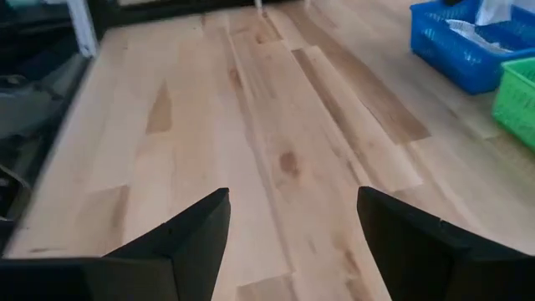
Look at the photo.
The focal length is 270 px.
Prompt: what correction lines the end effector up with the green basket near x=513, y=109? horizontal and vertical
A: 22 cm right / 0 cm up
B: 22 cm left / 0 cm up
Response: A

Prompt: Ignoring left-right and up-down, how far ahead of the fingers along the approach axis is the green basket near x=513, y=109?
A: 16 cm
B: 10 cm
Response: A

